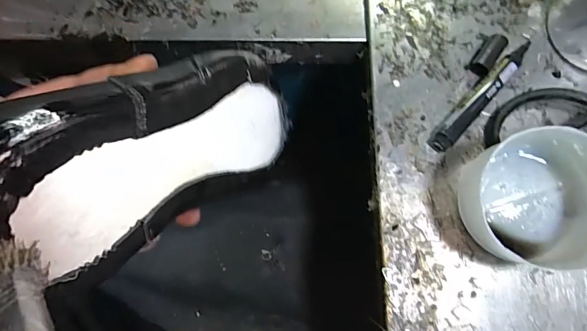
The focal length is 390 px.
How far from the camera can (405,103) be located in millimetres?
334

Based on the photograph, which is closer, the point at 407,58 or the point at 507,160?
the point at 507,160

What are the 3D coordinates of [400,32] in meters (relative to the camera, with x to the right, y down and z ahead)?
(0.096, -0.119, 0.353)

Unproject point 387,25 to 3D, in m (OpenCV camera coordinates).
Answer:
(0.085, -0.126, 0.354)

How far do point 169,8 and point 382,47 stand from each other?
0.654ft

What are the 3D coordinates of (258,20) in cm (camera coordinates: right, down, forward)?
(-3.2, -13.5, 36.4)

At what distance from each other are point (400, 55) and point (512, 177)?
137mm

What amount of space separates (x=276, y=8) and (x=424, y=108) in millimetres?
164

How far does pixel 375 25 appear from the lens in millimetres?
355

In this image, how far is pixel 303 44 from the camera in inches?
14.26

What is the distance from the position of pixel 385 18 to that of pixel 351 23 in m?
0.031

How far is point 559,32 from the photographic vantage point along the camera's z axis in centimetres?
34.7

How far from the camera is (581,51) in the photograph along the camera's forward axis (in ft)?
1.114

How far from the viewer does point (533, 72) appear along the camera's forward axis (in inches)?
13.51

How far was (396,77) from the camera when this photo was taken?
0.342 m

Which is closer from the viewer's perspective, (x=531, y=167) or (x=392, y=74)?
(x=531, y=167)

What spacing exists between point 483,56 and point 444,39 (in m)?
0.039

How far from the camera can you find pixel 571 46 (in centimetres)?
34.2

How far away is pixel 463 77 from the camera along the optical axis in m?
0.341

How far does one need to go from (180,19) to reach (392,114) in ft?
0.698
